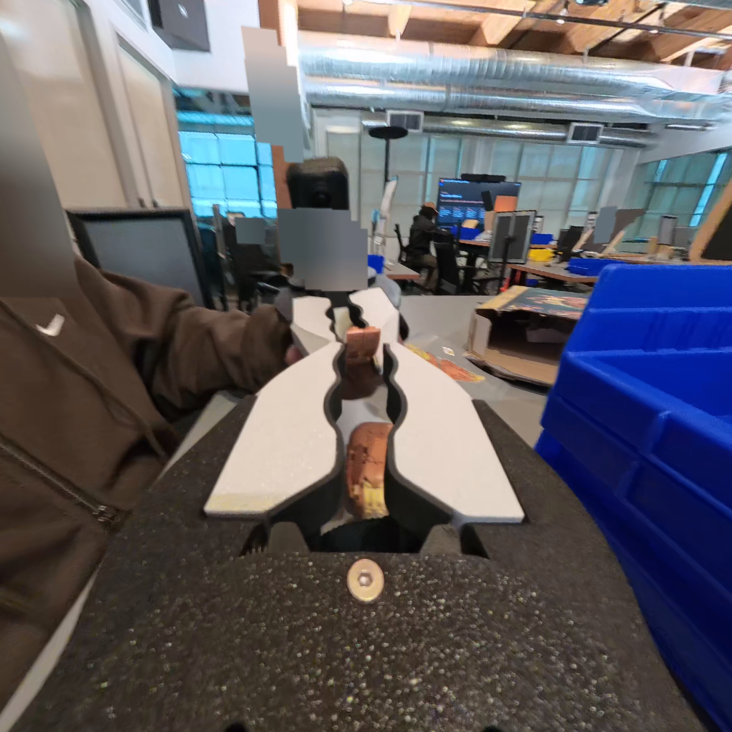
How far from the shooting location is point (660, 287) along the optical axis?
179mm

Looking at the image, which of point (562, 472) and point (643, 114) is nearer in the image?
point (562, 472)

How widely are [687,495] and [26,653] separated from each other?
320 millimetres

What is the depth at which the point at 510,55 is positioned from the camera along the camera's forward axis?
386.2cm

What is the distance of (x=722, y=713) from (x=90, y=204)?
3.279 meters

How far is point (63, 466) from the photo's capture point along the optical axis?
20.9 cm

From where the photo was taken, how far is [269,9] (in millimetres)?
2302

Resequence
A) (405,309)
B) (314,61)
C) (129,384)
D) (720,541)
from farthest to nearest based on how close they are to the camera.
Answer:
(314,61) > (405,309) > (129,384) > (720,541)

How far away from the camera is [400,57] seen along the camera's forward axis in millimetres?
3748

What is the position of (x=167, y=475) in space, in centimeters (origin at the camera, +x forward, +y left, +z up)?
(7.0, 4.5, -2.5)

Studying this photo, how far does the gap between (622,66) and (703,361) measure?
6.339 meters

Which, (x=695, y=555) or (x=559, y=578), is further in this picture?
(x=695, y=555)

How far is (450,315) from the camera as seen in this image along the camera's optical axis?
74.8 centimetres

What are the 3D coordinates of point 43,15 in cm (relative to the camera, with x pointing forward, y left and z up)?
(188.3, 197.9, 215.0)

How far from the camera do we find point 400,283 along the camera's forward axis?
219.2cm

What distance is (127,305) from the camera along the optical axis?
33.2 cm

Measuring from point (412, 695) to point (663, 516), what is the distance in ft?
0.513
